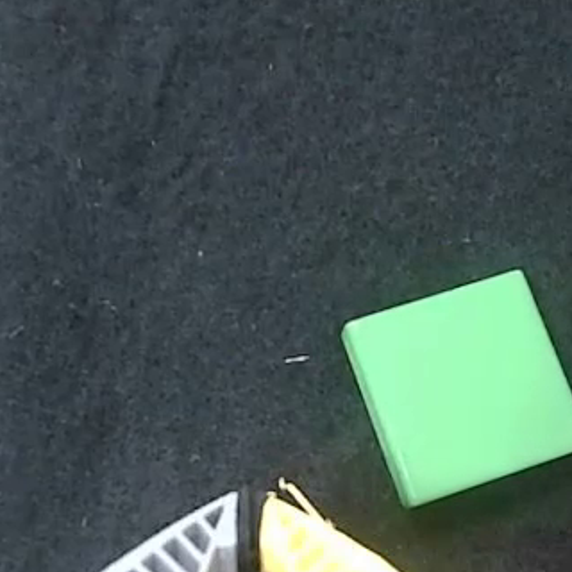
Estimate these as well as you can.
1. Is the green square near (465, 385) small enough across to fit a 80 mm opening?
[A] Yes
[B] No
[A] Yes
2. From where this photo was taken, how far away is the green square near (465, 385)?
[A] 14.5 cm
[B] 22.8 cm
[A] 14.5 cm
